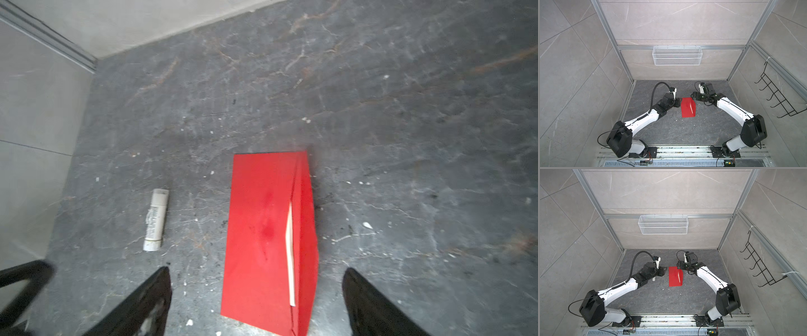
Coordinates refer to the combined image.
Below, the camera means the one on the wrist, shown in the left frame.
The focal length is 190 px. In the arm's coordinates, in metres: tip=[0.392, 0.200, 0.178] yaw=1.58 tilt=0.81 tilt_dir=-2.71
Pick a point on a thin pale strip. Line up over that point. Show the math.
Thin pale strip: pixel (289, 253)
Where the gripper would land: (306, 242)
Error right in the picture ~ -0.023 m
Error up in the picture ~ -0.013 m
Picture right, in the arm's axes = (cos(yaw), sin(yaw)) = (cos(1.58), sin(1.58)) = (-0.009, 1.000)
Picture up, in the arm's axes = (-sin(yaw), cos(yaw)) = (-1.000, -0.009)
Move = error right * picture right + error up * picture up = -0.023 * (-0.009, 1.000) + (-0.013) * (-1.000, -0.009) = (0.013, -0.023) m
Goal = tip + move = (0.392, 0.200) + (0.013, -0.023) = (0.405, 0.177) m
Length of the move = sqrt(0.013**2 + (-0.023)**2) = 0.026 m
Lined up to begin with (within 0.02 m)? 0.026 >= 0.02, so no
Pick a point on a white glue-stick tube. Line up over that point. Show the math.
White glue-stick tube: pixel (156, 219)
Where the gripper would land: (306, 242)
Error right in the picture ~ -0.249 m
Error up in the picture ~ 0.028 m
Picture right, in the arm's axes = (cos(yaw), sin(yaw)) = (cos(1.58), sin(1.58)) = (-0.009, 1.000)
Picture up, in the arm's axes = (-sin(yaw), cos(yaw)) = (-1.000, -0.009)
Move = error right * picture right + error up * picture up = -0.249 * (-0.009, 1.000) + 0.028 * (-1.000, -0.009) = (-0.026, -0.249) m
Goal = tip + move = (0.392, 0.200) + (-0.026, -0.249) = (0.366, -0.049) m
Length of the move = sqrt((-0.026)**2 + (-0.249)**2) = 0.250 m
Lined up to begin with (within 0.02 m)? 0.250 >= 0.02, so no
